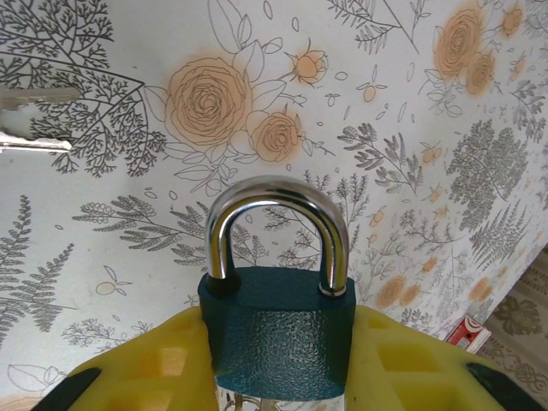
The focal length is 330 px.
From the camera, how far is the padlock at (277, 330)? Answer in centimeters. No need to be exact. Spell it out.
eight centimetres

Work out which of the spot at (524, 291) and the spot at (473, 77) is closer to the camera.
the spot at (473, 77)

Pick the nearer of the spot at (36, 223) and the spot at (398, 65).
the spot at (36, 223)

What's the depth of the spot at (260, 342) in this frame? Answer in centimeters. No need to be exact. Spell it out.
eight centimetres

